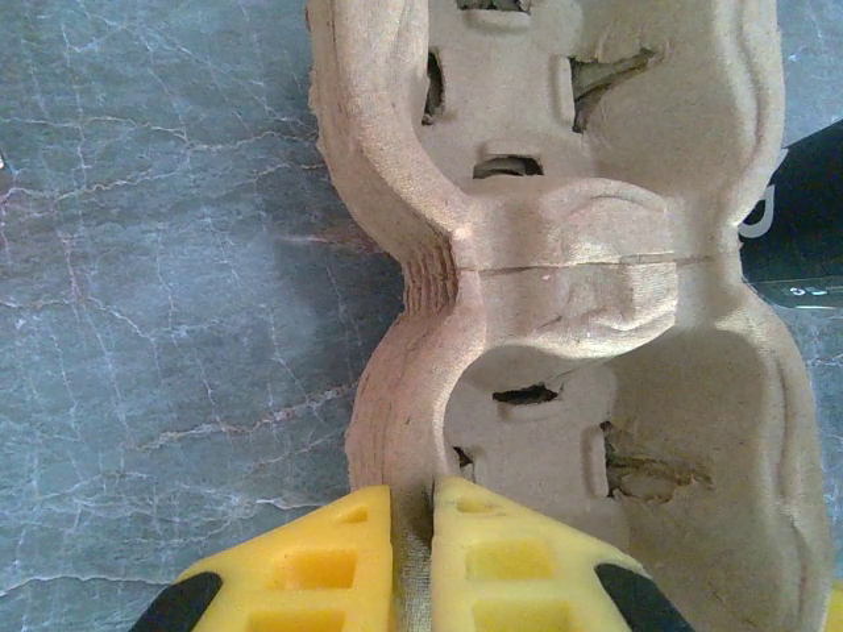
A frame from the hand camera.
I'm trying to aim at the brown pulp cup carrier — tell me the sideways and up/down shift. Give it in cm.
Right 3.5 centimeters, then up 5.0 centimeters
Quick check: fingertips to the brown pulp cup carrier, along the approach axis, how far? Give it in cm.
7.1 centimeters
